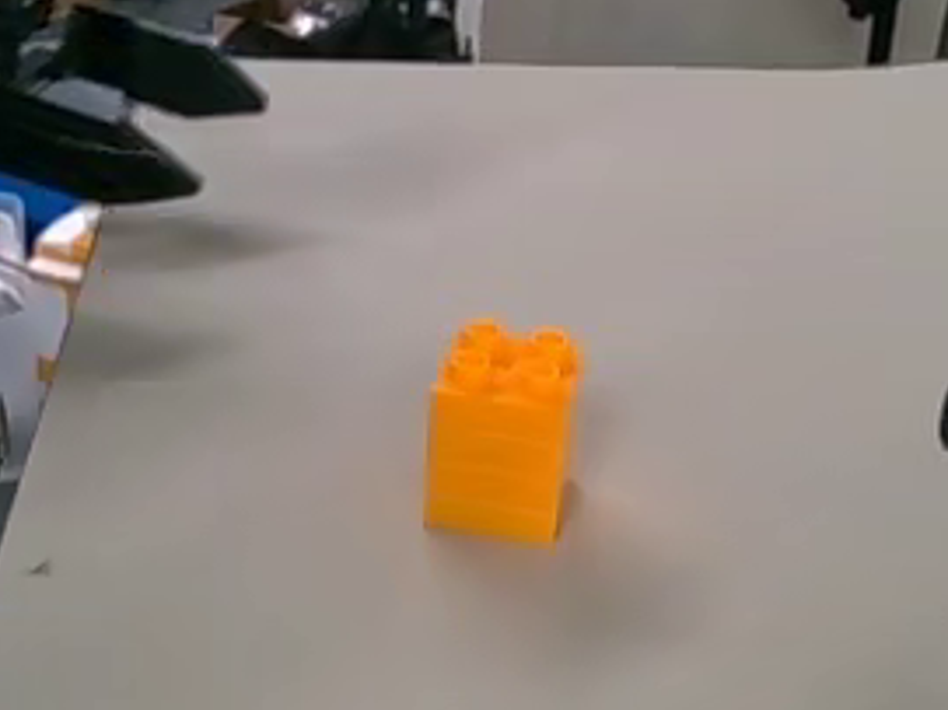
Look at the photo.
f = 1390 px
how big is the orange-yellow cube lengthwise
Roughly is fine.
47mm
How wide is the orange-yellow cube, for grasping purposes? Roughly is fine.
30mm
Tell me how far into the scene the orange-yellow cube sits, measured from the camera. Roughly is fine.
308mm
